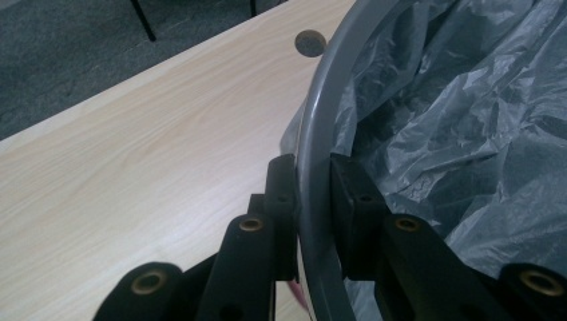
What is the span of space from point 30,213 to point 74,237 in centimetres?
6.5

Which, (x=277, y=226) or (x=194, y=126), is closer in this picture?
(x=277, y=226)

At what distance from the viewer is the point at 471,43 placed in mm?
180

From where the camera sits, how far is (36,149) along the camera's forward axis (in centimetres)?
38.0

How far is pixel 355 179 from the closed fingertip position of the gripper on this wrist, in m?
0.03

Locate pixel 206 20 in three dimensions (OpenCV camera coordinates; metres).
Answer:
(-0.315, -0.577, 1.194)

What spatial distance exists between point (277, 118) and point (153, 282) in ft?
1.20

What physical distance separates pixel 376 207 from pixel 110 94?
439mm

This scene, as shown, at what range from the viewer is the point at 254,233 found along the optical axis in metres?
0.07

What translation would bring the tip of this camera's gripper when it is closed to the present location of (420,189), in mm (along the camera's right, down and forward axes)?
(86, 14, 90)

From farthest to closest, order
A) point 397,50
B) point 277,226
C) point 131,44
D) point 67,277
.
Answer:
point 131,44 → point 67,277 → point 397,50 → point 277,226

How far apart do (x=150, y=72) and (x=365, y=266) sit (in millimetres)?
430

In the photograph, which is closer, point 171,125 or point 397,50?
point 397,50

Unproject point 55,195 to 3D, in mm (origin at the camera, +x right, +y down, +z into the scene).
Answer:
(-290, 46, 367)

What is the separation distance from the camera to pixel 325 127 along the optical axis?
0.10m

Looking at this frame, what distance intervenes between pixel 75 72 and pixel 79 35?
0.17 metres

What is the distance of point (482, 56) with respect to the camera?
18.1 cm

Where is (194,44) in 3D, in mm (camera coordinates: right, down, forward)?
(-355, -464, 1162)

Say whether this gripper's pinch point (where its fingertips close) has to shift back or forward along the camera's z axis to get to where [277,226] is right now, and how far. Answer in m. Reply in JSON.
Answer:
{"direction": "back", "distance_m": 0.034}

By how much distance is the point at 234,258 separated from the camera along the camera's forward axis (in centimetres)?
6.0

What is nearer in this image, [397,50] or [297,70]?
[397,50]

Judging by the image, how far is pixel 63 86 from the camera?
1.09 m

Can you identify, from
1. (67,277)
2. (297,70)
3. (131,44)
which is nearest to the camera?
(67,277)

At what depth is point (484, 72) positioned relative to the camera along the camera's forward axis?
179 mm

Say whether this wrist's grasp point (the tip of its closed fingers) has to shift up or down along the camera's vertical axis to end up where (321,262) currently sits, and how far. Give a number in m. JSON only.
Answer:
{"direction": "down", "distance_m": 0.026}

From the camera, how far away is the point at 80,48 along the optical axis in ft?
3.71

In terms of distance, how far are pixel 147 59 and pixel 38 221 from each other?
3.074 ft
